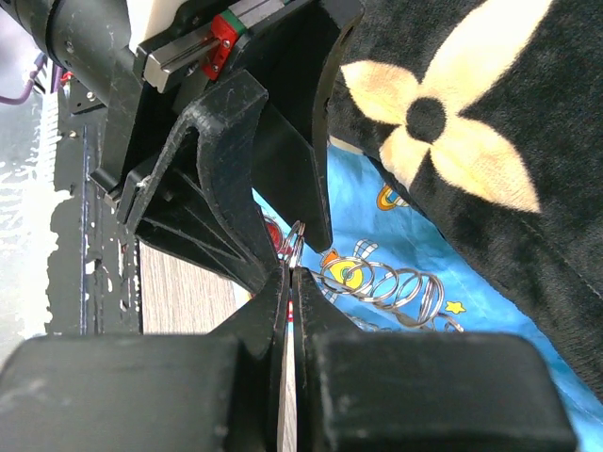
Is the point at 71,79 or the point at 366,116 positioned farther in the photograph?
the point at 71,79

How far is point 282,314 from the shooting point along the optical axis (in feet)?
0.332

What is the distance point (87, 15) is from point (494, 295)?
0.255m

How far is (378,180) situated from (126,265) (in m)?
0.261

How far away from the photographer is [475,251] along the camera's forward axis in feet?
0.666

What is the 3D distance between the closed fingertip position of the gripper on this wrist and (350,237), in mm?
157

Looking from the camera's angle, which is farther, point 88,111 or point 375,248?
point 88,111

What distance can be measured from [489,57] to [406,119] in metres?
0.060

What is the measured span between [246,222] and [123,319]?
0.278 meters

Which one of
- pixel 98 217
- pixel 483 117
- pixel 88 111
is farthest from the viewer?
pixel 88 111

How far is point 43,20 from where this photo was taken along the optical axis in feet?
0.372

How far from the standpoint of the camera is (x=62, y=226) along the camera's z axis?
40.3 cm

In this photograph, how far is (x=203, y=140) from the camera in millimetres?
90

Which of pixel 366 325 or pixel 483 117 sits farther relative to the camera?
pixel 366 325

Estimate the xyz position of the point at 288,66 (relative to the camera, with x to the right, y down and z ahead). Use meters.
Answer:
(-0.003, -0.060, 0.135)

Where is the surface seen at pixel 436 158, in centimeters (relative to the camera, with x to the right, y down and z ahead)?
(8.1, -4.1, 21.2)

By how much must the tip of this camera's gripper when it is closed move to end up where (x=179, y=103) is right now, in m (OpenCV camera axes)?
(-0.034, -0.057, -0.036)

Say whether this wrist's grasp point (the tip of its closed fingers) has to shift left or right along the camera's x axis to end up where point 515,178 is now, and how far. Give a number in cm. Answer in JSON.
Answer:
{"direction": "right", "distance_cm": 10.8}

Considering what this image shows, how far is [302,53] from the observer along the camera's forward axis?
0.422ft

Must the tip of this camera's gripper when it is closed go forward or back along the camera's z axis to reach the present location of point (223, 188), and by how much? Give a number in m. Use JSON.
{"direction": "back", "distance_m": 0.037}

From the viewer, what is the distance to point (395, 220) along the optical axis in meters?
0.319

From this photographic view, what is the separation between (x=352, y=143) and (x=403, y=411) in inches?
9.78

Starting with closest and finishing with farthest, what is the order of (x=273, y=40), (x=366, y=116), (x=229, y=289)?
(x=273, y=40) < (x=366, y=116) < (x=229, y=289)

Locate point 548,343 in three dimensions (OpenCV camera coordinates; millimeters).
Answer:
(162, 73, 236)

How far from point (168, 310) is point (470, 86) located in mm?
301

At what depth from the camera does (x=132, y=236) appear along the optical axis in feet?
1.249

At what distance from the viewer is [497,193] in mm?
189
